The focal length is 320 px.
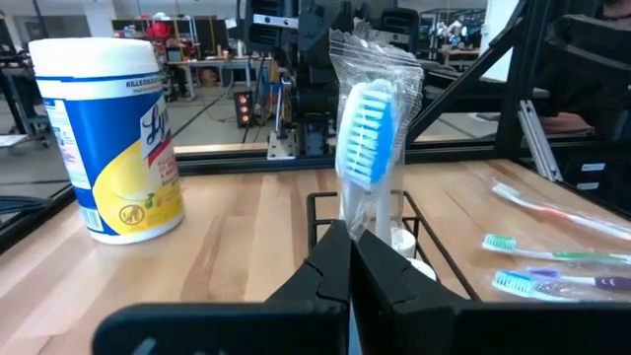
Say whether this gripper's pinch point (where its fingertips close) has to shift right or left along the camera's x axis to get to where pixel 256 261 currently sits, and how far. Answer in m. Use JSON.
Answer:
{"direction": "left", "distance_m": 0.073}

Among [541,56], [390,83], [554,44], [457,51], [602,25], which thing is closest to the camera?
[390,83]

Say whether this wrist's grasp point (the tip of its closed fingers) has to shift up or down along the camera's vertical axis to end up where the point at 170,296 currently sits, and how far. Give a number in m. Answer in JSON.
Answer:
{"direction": "down", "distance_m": 0.084}

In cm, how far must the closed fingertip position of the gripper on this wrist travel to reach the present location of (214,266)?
25.0

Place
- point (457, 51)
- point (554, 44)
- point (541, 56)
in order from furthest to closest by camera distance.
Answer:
point (457, 51)
point (554, 44)
point (541, 56)

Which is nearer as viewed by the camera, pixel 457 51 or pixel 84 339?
pixel 84 339

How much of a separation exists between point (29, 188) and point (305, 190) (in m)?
3.024

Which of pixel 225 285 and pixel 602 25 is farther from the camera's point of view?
pixel 602 25

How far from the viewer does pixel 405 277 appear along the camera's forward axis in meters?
0.068

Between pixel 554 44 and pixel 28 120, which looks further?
pixel 28 120

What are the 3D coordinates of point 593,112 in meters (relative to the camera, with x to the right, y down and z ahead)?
(0.581, -0.143, 0.668)

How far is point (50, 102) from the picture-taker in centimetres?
30.0

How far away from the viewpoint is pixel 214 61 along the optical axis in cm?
426.6

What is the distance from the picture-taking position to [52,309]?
270mm

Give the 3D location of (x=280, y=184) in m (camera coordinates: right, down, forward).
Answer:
(-0.060, 0.007, 0.507)

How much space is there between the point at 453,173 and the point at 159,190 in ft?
1.455

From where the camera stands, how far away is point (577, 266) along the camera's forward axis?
302 mm

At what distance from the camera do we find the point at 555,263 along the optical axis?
309 mm

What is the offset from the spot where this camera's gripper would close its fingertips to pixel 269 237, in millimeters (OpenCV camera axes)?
(-66, 46, 260)

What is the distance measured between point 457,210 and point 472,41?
4371 mm

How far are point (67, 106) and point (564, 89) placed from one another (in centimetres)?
98.8

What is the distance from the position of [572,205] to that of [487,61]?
0.261 meters

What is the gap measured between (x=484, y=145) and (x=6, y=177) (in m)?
3.665

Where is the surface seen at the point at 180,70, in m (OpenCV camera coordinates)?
(-1.958, -1.568, 4.524)

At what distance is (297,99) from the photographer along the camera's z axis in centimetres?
50.6

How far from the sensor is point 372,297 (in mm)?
73

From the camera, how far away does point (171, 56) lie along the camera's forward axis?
165.60 inches
